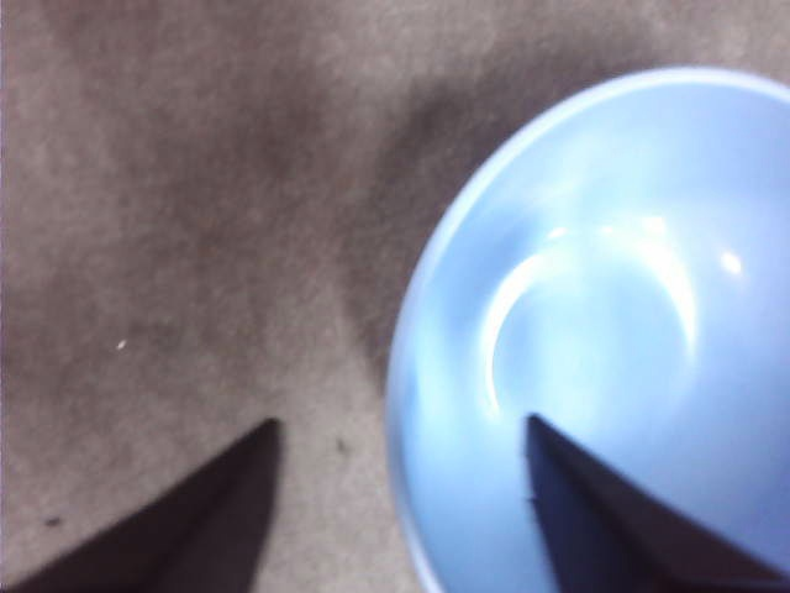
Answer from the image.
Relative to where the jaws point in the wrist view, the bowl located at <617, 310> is 11 mm up.
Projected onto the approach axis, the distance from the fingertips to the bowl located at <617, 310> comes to 44 mm.
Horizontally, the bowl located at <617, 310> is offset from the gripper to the right.
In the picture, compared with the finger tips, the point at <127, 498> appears lower.
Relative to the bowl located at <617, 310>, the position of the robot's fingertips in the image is lower.
